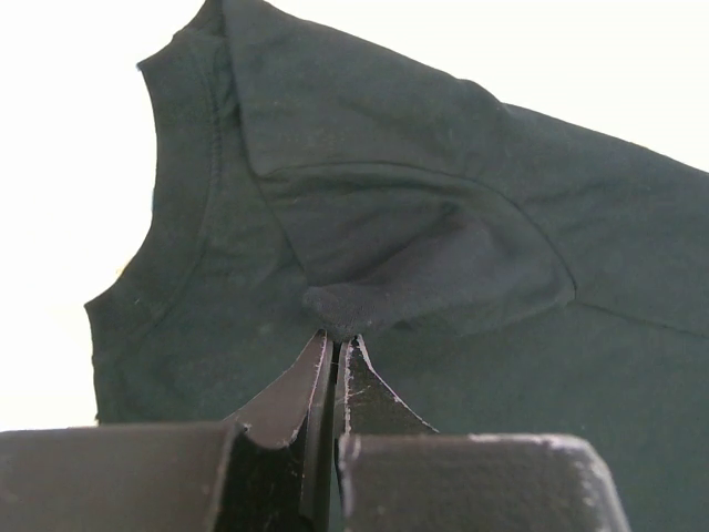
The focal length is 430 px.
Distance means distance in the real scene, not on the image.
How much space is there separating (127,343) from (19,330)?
5.1 cm

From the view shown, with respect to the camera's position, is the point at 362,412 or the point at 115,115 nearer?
the point at 362,412

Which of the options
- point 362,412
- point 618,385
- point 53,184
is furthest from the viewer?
point 618,385

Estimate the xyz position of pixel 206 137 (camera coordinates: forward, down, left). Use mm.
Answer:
(219, -67, 79)

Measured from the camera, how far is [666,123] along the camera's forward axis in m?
0.29

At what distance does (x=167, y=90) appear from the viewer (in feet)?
0.69

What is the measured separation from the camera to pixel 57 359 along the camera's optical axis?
0.22 metres

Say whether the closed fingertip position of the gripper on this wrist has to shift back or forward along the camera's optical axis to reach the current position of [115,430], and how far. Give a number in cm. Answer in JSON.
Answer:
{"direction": "back", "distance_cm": 11.5}

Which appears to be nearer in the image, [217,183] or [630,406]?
[217,183]

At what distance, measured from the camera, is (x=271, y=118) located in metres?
0.22

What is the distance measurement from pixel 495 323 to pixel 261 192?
6.14 inches

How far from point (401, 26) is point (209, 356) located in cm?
21.2

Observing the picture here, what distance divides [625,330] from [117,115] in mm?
333

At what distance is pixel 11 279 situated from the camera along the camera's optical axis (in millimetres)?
210

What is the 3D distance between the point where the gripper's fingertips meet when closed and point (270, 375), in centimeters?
10.6

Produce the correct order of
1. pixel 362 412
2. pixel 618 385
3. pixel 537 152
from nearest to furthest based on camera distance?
pixel 362 412 → pixel 537 152 → pixel 618 385

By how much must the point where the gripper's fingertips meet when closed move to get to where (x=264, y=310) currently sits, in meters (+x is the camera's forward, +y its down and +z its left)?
(0.086, -0.002, 0.045)

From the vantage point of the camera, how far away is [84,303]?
218mm

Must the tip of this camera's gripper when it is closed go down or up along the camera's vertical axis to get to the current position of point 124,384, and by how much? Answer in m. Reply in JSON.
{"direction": "down", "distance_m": 0.036}

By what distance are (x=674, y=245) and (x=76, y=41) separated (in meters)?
0.37

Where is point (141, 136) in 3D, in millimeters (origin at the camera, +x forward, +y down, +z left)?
(218, -67, 112)

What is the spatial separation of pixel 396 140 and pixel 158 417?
197mm

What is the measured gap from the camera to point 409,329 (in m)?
0.26

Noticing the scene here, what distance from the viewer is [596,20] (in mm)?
269

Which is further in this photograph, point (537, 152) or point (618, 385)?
point (618, 385)

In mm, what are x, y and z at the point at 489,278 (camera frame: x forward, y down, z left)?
(243, 5, -72)

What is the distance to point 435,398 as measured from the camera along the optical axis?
0.27 m
